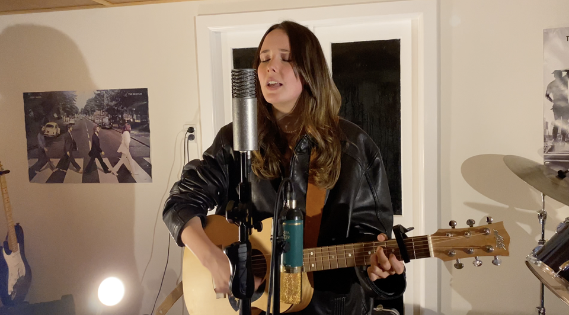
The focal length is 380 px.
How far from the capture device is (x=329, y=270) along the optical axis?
1.42m

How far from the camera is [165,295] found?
8.43 ft

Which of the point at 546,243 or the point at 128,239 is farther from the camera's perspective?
the point at 128,239

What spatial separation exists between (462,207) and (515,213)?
0.29 meters

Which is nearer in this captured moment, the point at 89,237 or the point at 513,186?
the point at 513,186

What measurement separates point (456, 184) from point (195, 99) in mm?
1689

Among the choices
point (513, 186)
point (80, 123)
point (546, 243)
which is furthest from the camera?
point (80, 123)

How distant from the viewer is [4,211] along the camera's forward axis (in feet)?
9.00

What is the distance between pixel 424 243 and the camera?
1.28 metres

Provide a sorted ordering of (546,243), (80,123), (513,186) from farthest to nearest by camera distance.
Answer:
1. (80,123)
2. (513,186)
3. (546,243)

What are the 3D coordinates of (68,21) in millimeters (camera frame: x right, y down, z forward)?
(-1477, -934, 2584)

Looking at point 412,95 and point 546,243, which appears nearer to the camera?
point 546,243

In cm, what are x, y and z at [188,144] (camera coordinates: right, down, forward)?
(-63, -9, 246)

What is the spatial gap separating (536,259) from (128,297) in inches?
97.1

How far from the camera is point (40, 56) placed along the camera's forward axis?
2633 mm

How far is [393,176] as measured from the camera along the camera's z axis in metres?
2.31

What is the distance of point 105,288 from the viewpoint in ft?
7.64

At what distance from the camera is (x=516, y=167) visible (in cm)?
188

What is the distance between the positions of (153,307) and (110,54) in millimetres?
1747

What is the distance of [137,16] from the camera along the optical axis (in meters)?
2.48

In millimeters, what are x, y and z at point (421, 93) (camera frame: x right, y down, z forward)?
(785, -370, 2172)

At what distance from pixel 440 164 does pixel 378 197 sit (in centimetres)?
97

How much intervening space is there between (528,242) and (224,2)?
229 centimetres
